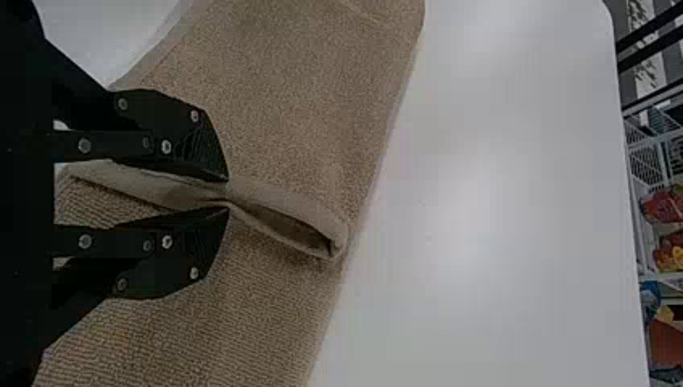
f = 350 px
- what depth is the spot at (x=469, y=145) at
(Unit: millimeters) Number only.
= 336
- what depth is the spot at (x=566, y=324) at
(Unit: millimeters) Number only.
= 314
- what depth is the spot at (x=385, y=253) at
(Unit: millimeters) Number only.
= 260
- what depth is the spot at (x=21, y=189) at
(Unit: millimeters) Number only.
= 89
- what depth is the spot at (x=153, y=66) at
(Unit: millimeters) Number only.
= 230
- what depth is the spot at (x=45, y=133) at
(Unit: millimeters) Number only.
= 94
- From the camera, how far is the spot at (x=187, y=321)? (Unit: millimeters) Number only.
= 187
